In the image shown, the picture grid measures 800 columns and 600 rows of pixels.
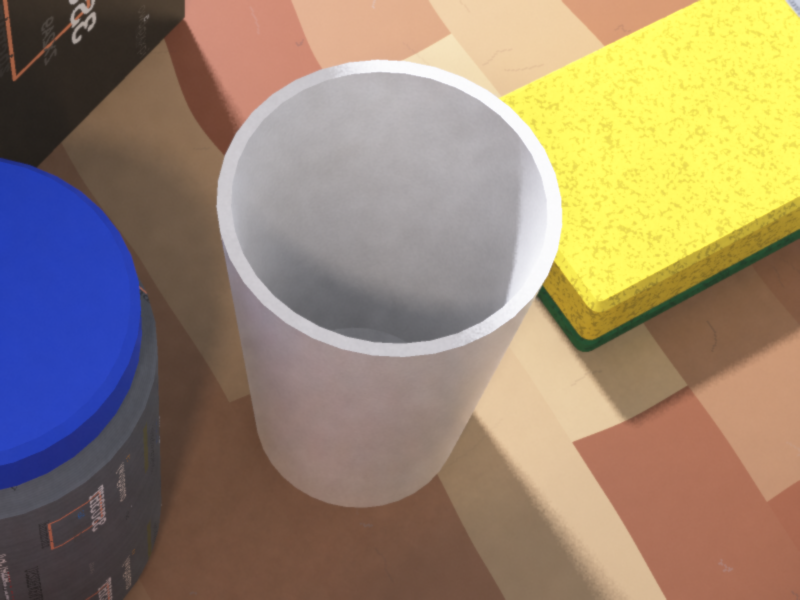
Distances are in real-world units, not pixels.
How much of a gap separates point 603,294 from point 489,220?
0.188 feet

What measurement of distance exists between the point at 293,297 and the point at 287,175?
49mm

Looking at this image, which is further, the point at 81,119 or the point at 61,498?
the point at 81,119

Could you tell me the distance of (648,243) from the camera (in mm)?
546

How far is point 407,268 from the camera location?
527mm

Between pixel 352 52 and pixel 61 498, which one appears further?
pixel 352 52

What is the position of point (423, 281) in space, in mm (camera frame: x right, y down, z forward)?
(6, -4, 528)

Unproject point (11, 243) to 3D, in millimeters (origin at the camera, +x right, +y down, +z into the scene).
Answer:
(-78, -11, 438)

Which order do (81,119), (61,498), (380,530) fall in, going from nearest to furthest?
1. (61,498)
2. (380,530)
3. (81,119)

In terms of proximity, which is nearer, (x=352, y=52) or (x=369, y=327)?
(x=369, y=327)

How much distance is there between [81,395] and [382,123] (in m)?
0.103

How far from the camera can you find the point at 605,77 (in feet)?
1.869

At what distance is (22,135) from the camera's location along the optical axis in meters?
0.550

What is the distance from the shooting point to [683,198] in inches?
21.79

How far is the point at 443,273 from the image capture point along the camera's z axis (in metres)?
0.520

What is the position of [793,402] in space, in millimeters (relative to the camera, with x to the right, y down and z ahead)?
(101, 26, 556)

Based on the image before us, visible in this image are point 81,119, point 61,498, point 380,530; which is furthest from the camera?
point 81,119

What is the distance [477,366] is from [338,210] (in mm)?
67

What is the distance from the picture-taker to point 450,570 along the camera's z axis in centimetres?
52.6

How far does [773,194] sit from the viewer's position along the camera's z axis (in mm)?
557

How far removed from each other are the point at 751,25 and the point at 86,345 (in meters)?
0.234

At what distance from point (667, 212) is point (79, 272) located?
0.176m

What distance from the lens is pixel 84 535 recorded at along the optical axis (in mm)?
458
